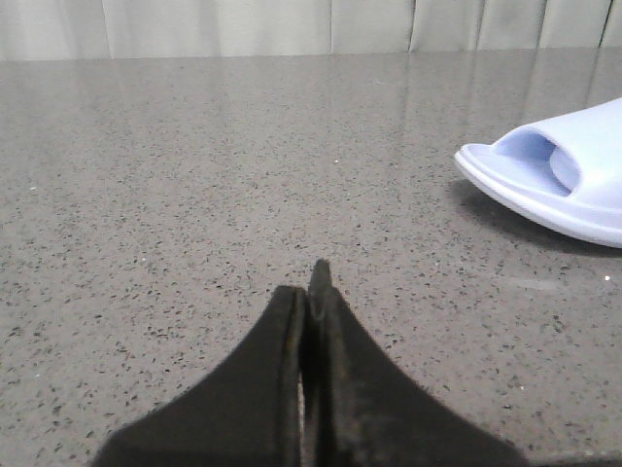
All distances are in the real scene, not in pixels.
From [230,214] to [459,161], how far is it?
5.74 inches

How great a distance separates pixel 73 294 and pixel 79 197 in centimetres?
10.9

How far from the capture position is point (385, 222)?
28.5 centimetres

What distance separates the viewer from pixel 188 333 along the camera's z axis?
20.5 centimetres

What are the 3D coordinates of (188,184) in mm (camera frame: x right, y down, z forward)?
(-86, -19, 333)

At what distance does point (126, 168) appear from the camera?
0.358m

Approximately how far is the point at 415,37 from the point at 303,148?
0.408 m

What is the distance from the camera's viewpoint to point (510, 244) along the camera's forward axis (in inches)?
10.33

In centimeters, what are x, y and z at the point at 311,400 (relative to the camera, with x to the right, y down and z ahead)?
(0.0, 3.9, 10.0)

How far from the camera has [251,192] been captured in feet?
1.054

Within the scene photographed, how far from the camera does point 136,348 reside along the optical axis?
198 millimetres

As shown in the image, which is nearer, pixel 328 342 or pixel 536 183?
pixel 328 342

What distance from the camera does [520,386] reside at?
178mm

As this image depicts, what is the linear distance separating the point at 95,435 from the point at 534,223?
24.6 cm

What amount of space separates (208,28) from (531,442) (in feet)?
2.195

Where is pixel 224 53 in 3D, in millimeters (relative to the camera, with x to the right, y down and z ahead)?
(-130, -234, 709)

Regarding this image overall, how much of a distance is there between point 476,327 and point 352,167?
0.174m

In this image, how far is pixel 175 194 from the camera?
321 mm

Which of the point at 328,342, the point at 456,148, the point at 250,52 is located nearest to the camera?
the point at 328,342

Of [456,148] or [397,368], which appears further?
[456,148]

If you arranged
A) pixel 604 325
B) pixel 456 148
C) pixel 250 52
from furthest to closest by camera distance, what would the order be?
pixel 250 52, pixel 456 148, pixel 604 325

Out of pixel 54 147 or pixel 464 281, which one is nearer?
pixel 464 281

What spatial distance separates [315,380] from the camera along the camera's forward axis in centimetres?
9.8
